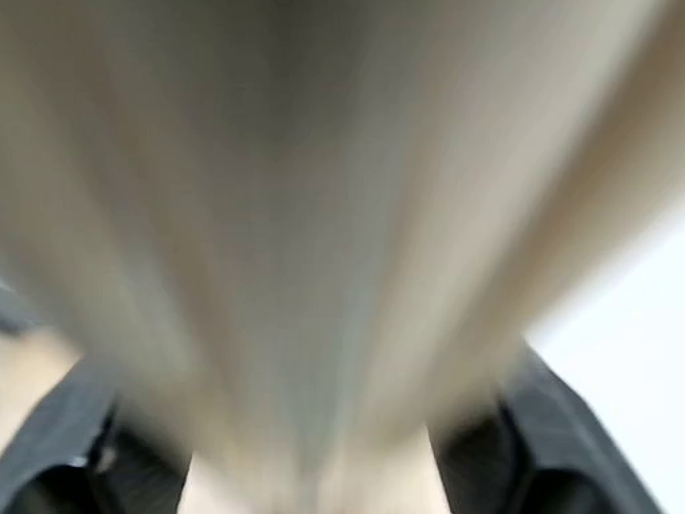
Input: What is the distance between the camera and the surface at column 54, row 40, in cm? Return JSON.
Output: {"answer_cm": 4.2}
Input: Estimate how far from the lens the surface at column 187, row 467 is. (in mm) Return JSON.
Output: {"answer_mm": 73}
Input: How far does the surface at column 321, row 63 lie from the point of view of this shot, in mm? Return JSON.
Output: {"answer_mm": 41}
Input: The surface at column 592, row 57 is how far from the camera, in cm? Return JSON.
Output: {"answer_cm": 4.6}
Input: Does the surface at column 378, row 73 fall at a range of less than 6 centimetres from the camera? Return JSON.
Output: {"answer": true}
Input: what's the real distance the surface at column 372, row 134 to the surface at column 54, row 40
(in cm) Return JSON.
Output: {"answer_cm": 3.6}
